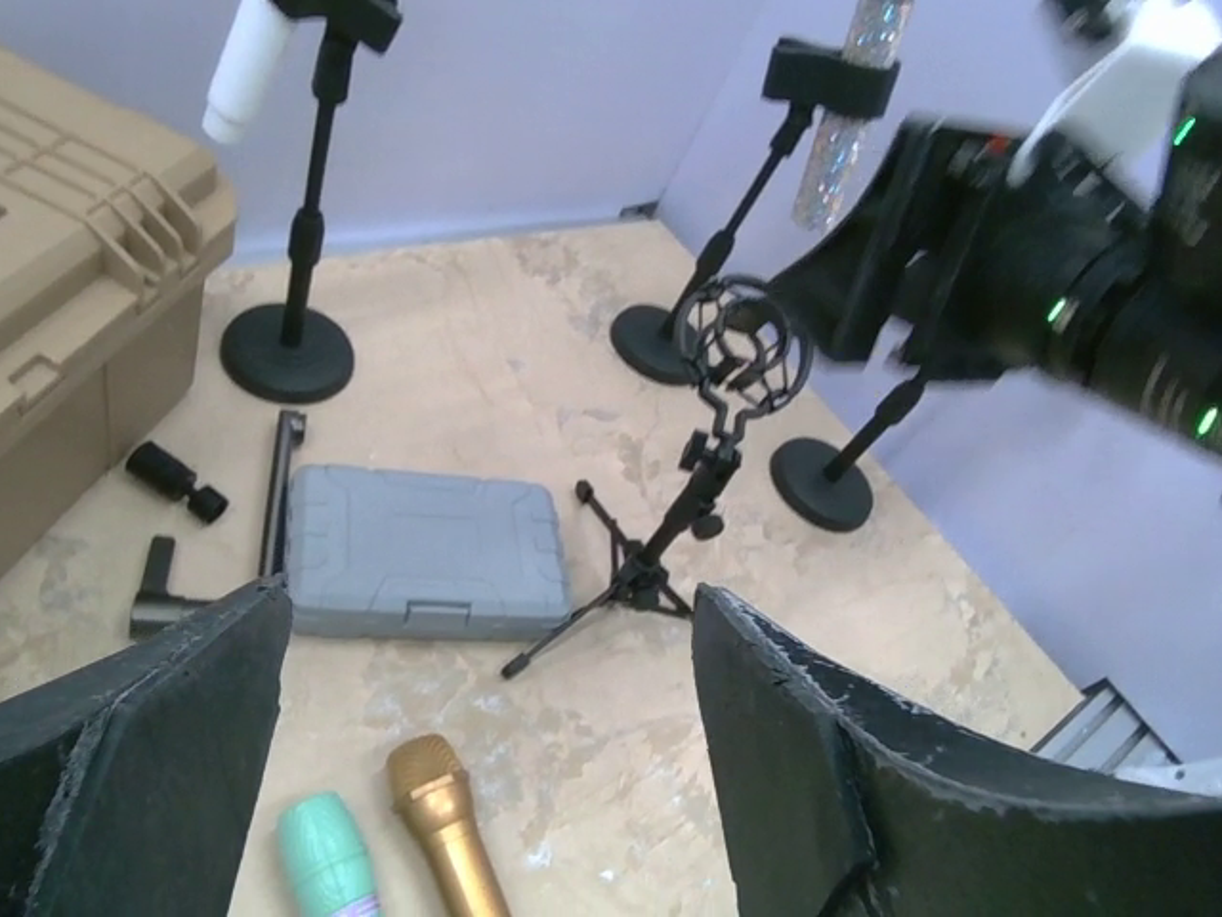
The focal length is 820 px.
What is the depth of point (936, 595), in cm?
78.4
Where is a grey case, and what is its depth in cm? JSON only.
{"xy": [424, 553], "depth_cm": 56.6}
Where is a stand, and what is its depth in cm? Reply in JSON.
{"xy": [283, 344], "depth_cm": 68.3}
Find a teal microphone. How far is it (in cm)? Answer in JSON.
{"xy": [329, 877], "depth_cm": 43.1}
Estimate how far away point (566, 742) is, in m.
0.568
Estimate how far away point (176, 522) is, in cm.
57.1
